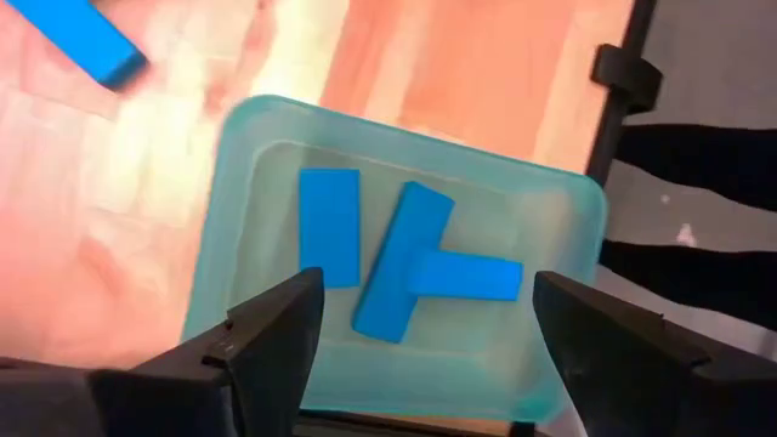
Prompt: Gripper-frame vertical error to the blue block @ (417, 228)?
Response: 2.6 centimetres down

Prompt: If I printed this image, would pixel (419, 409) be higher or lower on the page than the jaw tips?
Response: lower

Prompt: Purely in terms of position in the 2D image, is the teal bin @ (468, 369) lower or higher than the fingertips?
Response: lower

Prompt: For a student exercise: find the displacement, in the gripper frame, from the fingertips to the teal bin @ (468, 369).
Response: 3.9 centimetres to the right, 12.2 centimetres down and 11.1 centimetres forward

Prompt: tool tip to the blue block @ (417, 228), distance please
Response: 12.0 centimetres

